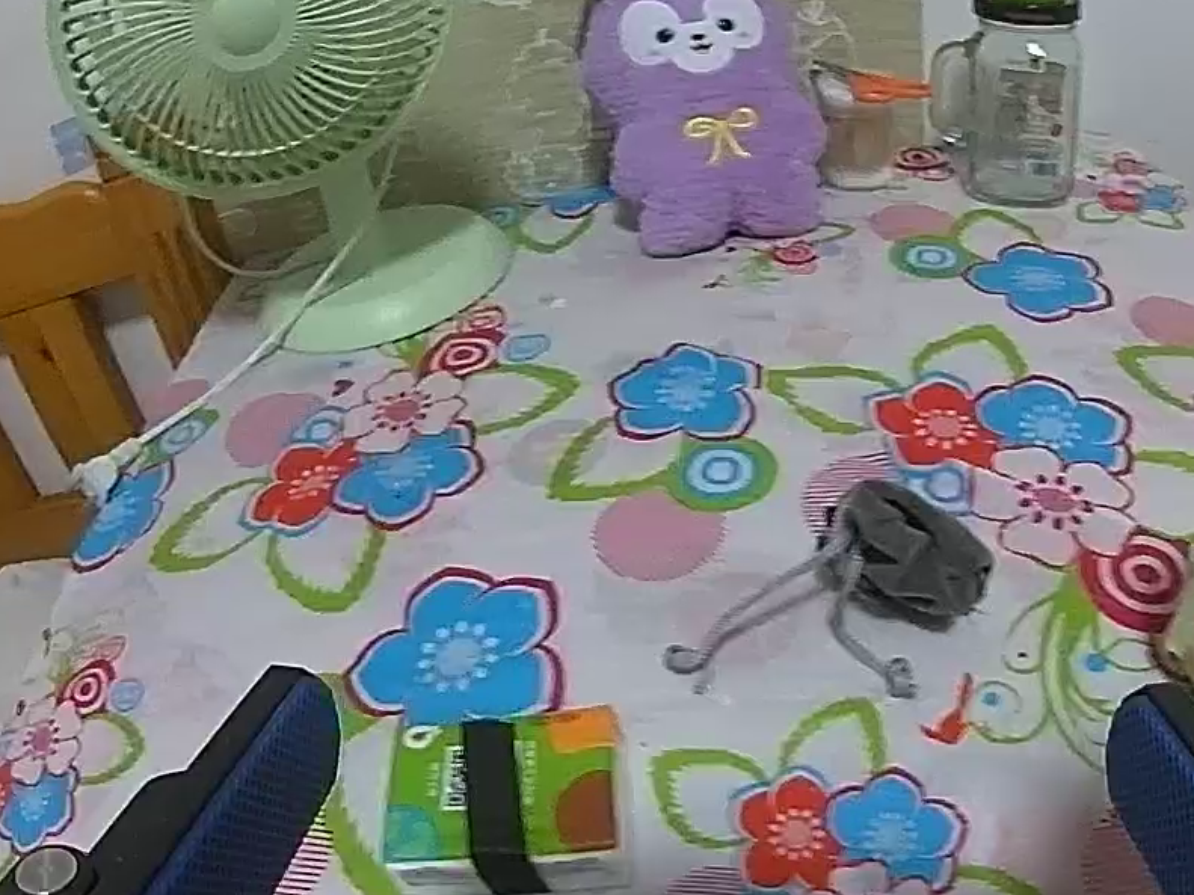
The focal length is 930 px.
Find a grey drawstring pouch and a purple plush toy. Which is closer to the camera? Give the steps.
Grey drawstring pouch: at (912, 550), depth ≈ 29.9 cm
Purple plush toy: at (708, 97), depth ≈ 55.2 cm
Depths: 29.9 < 55.2
Closer to the camera: grey drawstring pouch
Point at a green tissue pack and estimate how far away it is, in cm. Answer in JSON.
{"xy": [507, 802], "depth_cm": 25.2}
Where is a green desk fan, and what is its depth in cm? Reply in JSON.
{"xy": [255, 36], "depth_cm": 37.8}
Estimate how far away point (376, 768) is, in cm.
29.0
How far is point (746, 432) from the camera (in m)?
0.427
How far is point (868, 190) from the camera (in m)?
0.643
